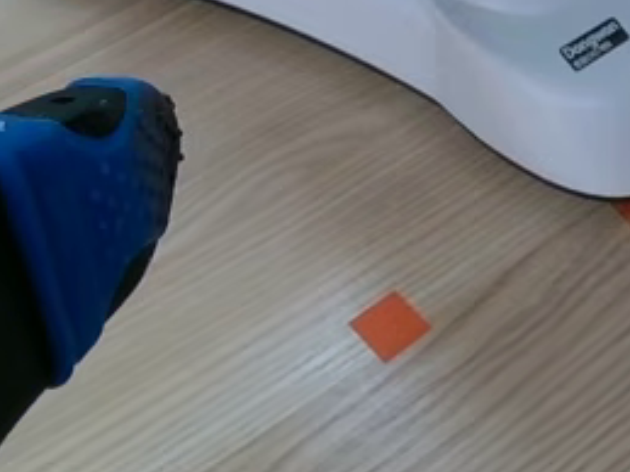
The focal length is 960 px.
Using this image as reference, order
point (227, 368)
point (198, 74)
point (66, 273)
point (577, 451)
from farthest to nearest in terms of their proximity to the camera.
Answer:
1. point (198, 74)
2. point (227, 368)
3. point (577, 451)
4. point (66, 273)

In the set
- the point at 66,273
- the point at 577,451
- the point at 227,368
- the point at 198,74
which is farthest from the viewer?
the point at 198,74

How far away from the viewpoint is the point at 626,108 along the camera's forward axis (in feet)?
0.999

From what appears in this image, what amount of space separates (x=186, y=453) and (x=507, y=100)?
0.151 m

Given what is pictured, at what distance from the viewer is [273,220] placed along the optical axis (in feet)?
1.154

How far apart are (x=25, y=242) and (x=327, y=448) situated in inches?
8.90

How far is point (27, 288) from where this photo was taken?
98mm

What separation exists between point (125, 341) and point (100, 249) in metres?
0.236

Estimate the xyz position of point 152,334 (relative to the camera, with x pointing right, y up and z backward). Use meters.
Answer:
(-0.052, -0.032, -0.337)

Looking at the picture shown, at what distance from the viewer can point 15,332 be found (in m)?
0.096

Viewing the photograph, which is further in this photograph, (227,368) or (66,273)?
(227,368)

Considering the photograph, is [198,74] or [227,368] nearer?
[227,368]

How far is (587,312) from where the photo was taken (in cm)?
31.8

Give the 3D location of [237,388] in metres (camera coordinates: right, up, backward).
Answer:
(-0.024, -0.048, -0.323)

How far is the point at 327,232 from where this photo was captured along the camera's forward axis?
0.347 metres

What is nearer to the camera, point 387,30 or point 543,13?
point 543,13

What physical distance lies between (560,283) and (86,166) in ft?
0.817

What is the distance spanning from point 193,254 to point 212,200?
0.022 m

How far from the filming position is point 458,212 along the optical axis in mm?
343

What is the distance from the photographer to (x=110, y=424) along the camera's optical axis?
324 mm

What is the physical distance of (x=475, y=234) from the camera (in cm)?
33.8

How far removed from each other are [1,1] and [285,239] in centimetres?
17.4

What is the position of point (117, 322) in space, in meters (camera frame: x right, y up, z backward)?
(-0.064, -0.028, -0.340)
